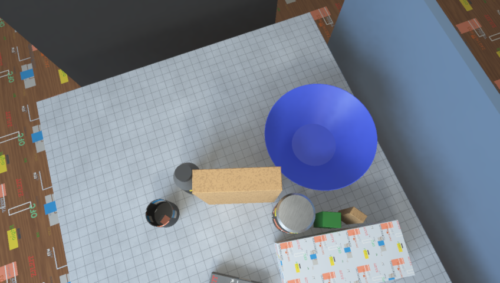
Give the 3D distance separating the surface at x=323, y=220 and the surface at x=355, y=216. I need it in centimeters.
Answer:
5.4
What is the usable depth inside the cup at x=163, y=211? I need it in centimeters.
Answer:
5.1
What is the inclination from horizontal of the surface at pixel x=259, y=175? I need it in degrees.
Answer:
0
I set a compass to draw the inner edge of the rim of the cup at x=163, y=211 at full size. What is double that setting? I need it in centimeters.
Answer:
4.9
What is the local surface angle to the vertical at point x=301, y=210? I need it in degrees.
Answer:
90
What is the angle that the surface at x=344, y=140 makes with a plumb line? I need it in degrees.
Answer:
42
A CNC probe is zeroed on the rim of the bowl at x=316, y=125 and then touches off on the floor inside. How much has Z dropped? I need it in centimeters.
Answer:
6.9
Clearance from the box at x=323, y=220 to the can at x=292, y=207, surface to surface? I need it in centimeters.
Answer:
1.9
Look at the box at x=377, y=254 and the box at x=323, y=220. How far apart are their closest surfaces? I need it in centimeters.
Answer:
0.5
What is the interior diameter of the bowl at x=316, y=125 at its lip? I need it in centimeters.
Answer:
21.7
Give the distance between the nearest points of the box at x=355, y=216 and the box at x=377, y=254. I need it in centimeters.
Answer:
0.6
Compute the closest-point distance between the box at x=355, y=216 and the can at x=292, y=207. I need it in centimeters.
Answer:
6.3
